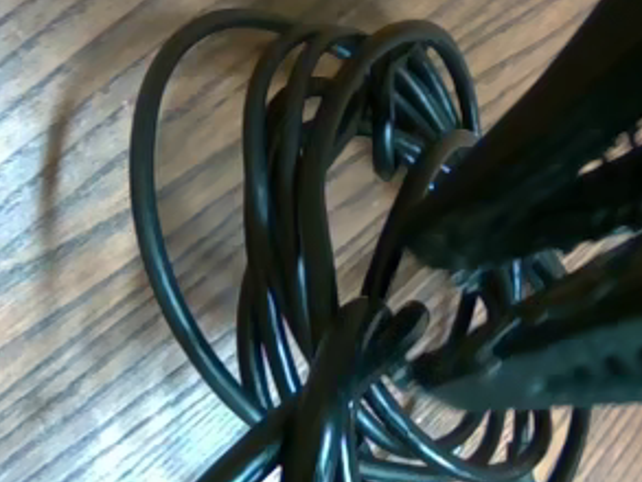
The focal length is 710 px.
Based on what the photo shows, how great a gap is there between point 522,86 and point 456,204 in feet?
0.432

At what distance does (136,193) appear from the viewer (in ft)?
0.506

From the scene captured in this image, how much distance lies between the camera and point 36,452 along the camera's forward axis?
0.159 meters

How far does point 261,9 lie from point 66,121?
55 mm

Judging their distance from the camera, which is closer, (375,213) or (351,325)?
(351,325)

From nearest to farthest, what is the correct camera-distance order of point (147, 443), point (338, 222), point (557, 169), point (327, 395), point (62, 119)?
point (327, 395) < point (557, 169) < point (62, 119) < point (147, 443) < point (338, 222)

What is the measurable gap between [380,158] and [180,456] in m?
0.092

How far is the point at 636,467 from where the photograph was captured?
298mm

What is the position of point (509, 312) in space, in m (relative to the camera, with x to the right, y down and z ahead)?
(0.026, 0.010, 0.098)

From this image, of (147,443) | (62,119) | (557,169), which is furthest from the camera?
(147,443)

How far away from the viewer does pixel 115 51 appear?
0.158 metres

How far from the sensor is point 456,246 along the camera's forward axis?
0.121m

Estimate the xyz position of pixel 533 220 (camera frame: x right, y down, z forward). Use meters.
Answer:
(0.035, -0.003, 0.119)

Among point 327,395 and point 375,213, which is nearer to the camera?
point 327,395

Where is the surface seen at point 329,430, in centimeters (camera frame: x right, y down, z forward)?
(0.1, 2.3, 8.4)

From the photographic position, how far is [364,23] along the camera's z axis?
0.632 ft

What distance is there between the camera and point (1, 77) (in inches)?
5.73

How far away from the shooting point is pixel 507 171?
107 millimetres

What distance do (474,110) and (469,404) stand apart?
4.31 inches

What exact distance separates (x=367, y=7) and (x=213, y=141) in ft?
0.187

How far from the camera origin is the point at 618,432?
287 mm

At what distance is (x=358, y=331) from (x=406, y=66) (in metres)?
0.104

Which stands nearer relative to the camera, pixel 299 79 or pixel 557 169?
pixel 557 169
